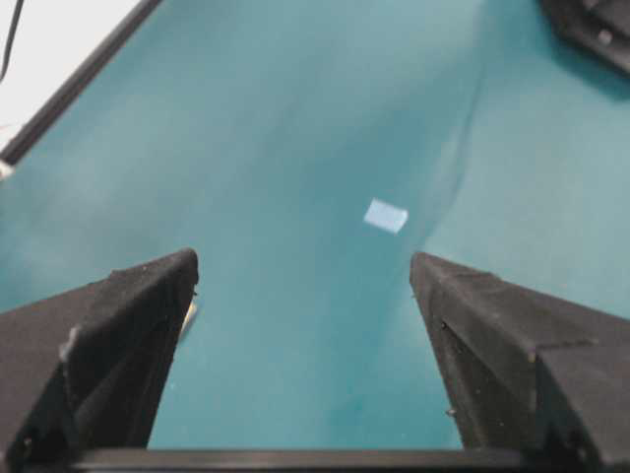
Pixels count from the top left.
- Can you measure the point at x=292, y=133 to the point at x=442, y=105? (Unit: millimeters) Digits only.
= 129
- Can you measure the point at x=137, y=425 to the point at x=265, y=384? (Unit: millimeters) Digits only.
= 251
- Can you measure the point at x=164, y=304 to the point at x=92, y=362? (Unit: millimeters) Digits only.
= 38
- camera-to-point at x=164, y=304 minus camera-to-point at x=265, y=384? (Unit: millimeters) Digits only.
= -240
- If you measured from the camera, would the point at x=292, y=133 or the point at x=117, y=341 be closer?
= point at x=117, y=341
